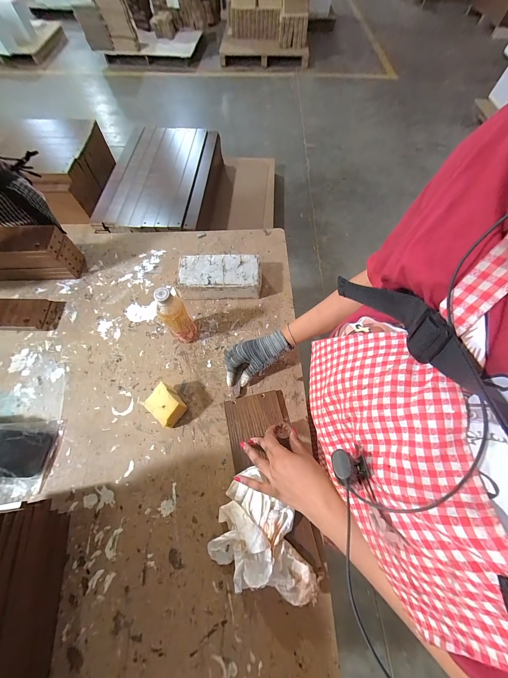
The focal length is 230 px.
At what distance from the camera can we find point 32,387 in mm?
545

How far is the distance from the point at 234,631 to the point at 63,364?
0.618m

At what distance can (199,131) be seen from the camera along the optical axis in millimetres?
2020

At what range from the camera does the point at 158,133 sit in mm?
1910

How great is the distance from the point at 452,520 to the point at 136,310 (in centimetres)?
66.9

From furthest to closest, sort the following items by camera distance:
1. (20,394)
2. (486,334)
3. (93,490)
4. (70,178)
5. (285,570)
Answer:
1. (70,178)
2. (20,394)
3. (93,490)
4. (285,570)
5. (486,334)

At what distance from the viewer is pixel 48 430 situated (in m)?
0.501

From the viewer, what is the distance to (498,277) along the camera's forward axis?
5.74 inches

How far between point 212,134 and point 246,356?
2334 millimetres

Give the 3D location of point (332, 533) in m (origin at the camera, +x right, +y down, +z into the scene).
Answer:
(0.102, 0.254, 0.306)

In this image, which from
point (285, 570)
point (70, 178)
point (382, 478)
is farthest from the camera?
point (70, 178)

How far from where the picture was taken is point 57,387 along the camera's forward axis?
54.3 cm

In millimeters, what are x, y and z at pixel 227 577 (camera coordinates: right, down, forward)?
(-44, 402, 395)

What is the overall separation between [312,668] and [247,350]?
1.634ft

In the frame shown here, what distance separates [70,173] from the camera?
5.359 ft

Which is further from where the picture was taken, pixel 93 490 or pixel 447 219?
pixel 93 490

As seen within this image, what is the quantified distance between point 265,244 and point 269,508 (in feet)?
2.132

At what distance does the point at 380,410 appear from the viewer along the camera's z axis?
0.615 ft

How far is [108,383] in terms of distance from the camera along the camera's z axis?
1.778 ft

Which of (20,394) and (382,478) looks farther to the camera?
(20,394)

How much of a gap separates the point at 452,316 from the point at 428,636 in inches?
9.13

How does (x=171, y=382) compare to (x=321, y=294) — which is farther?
(x=321, y=294)

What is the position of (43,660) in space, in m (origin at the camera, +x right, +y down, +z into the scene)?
(-0.328, 0.502, 0.366)
